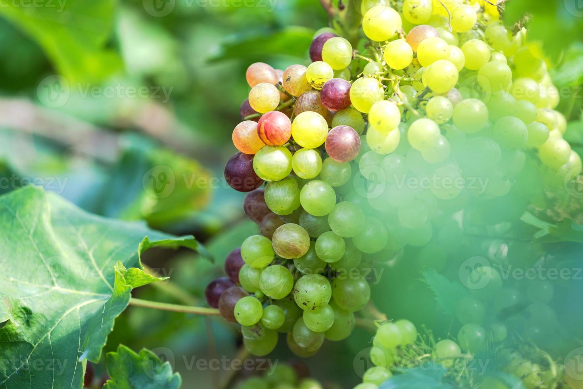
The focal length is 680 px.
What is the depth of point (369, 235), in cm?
26.5
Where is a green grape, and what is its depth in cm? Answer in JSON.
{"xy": [381, 23], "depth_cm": 26.9}
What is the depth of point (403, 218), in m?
0.264
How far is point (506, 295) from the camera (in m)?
0.262
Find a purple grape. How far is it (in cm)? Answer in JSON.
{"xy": [242, 173], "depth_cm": 27.5}
